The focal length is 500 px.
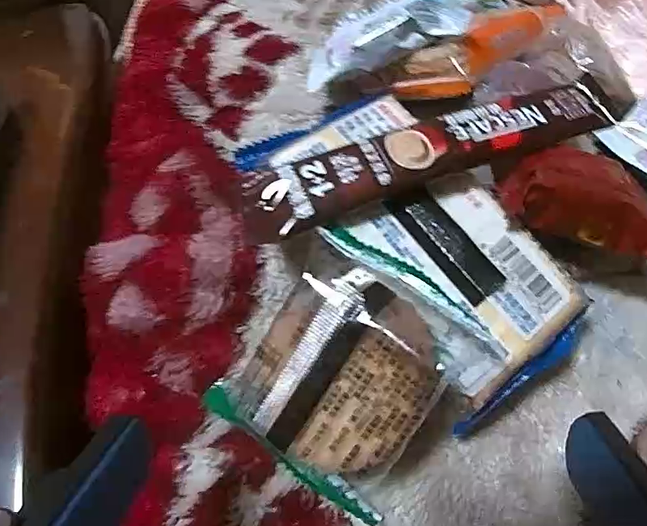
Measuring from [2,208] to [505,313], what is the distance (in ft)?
0.648

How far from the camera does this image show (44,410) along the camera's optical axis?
13.9cm

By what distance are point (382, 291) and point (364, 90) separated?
117mm

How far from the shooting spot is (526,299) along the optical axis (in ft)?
0.482

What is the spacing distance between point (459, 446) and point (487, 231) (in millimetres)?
70

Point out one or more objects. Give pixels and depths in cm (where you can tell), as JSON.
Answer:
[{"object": "clear biscuit pack", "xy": [348, 387]}, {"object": "white barcode pack", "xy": [487, 273], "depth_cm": 14.9}, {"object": "dark table", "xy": [40, 167], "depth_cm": 19.1}, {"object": "coffee stick", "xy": [430, 155], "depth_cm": 15.2}]

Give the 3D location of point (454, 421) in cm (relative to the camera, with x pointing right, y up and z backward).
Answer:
(4.1, -5.0, -14.7)

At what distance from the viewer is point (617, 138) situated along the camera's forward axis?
0.220 meters

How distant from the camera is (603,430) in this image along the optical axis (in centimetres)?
9.0

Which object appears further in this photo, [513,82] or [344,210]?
[513,82]

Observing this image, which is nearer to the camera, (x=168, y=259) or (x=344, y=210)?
(x=344, y=210)

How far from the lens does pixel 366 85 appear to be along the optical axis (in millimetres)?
210

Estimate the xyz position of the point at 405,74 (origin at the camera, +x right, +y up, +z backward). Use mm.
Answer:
(35, 83, -205)

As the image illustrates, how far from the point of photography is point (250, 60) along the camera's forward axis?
250mm

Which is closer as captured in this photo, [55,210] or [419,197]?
[419,197]

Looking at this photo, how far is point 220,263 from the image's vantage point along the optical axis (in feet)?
0.565

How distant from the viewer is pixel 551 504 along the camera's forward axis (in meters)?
0.132

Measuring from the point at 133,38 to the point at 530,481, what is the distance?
13.31 inches
